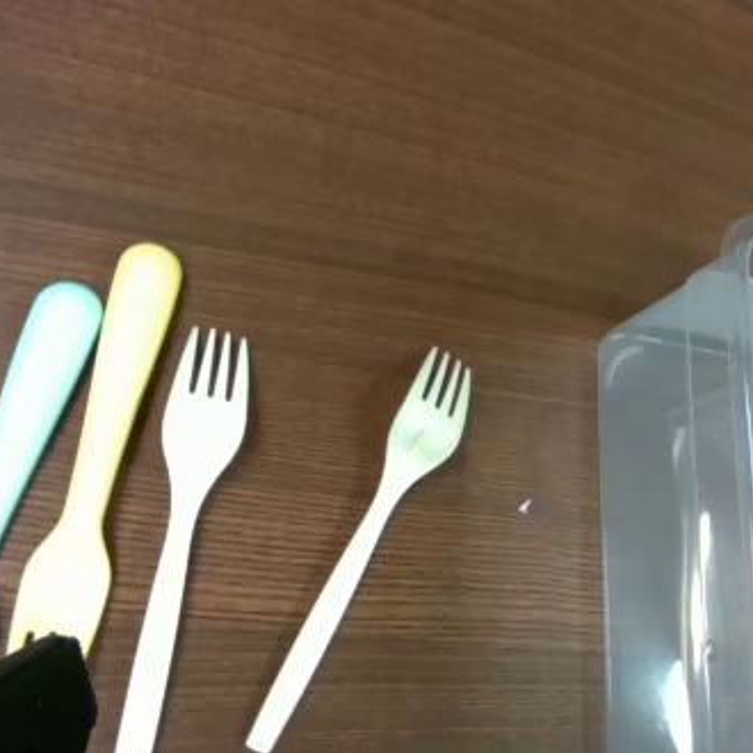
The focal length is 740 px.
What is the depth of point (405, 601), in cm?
28.2
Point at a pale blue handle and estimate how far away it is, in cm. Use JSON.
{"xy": [60, 332], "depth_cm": 24.8}
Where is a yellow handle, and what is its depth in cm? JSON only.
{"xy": [147, 277], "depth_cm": 26.2}
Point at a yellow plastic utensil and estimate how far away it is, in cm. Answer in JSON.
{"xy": [69, 573], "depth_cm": 23.3}
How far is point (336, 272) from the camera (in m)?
0.302
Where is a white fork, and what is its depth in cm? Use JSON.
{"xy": [430, 420], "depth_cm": 28.7}
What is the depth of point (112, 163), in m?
0.276
